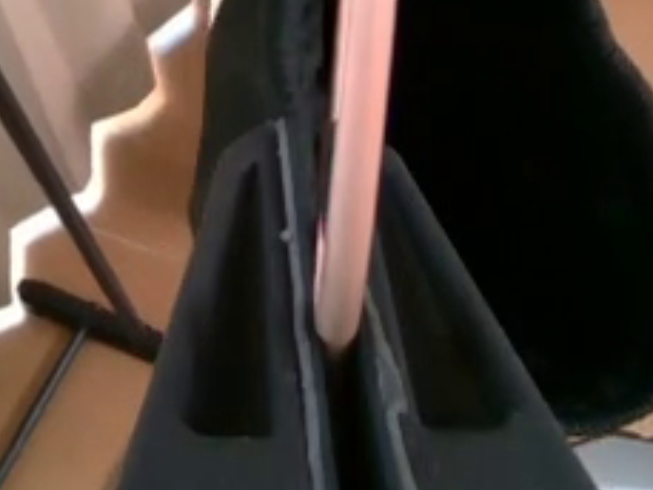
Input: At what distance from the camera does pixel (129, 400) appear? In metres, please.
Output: 1.23 m
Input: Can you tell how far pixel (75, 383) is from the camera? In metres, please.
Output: 1.24 m
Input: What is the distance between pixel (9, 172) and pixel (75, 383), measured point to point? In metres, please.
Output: 0.30 m
